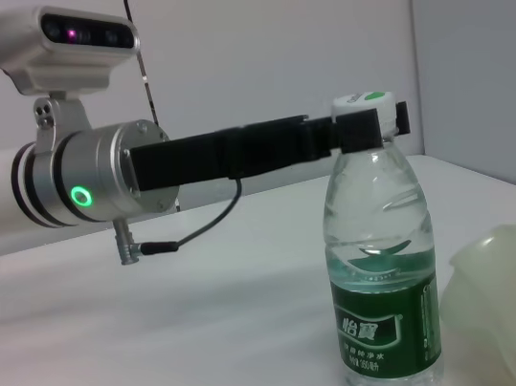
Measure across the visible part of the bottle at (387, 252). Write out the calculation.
True size ≈ 5.8 cm
Opposite edges: (326, 259), (434, 247)
Size in pixels = sqrt((434 - 326)^2 + (259 - 247)^2) = 109 px
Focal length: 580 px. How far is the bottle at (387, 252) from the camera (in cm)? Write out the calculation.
Depth = focal length * true size / size in pixels = 580 * 5.8 / 109 = 30.9 cm
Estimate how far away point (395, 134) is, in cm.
29.5
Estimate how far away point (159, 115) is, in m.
0.743
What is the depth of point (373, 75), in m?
0.796
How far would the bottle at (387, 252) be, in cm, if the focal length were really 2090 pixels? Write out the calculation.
Depth = focal length * true size / size in pixels = 2090 * 5.8 / 109 = 111.2 cm
